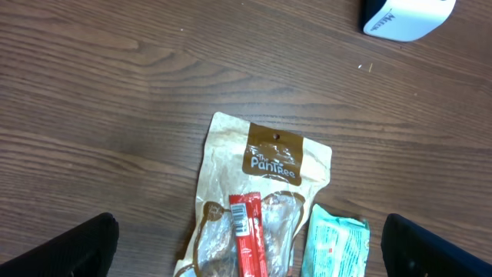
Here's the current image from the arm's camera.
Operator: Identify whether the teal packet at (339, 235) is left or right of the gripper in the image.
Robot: Right.
